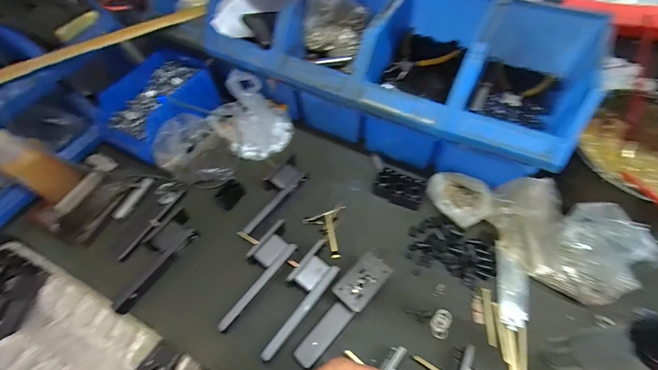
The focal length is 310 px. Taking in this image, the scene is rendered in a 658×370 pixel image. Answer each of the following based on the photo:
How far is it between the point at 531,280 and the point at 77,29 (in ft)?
3.065

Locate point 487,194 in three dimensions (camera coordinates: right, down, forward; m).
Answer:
(0.280, 0.017, 0.545)

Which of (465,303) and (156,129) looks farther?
(156,129)

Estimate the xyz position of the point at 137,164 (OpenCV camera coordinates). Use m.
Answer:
(-0.394, -0.041, 0.634)

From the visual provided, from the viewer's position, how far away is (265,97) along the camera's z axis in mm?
663

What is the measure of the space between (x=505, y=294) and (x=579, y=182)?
20.7cm

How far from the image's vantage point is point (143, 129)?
664 millimetres

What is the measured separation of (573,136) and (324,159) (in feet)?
1.381

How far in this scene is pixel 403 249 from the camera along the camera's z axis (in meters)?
0.540

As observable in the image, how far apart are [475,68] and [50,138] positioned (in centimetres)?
86.8

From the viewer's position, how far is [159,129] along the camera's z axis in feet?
2.032

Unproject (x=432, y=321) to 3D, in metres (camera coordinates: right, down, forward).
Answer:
(0.158, 0.209, 0.473)

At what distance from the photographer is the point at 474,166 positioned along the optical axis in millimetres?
562

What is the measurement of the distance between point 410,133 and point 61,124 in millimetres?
768

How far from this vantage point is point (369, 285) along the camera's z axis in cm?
46.1

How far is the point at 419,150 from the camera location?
607 millimetres

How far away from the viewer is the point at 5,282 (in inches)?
21.70

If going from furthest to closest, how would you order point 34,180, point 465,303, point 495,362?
1. point 34,180
2. point 465,303
3. point 495,362

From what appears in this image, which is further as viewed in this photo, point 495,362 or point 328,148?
point 328,148

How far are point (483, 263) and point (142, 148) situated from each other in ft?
2.219

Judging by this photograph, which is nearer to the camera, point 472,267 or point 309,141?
point 472,267

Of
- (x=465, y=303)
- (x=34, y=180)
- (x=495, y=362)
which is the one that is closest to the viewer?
(x=495, y=362)

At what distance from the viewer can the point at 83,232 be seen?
0.575 meters
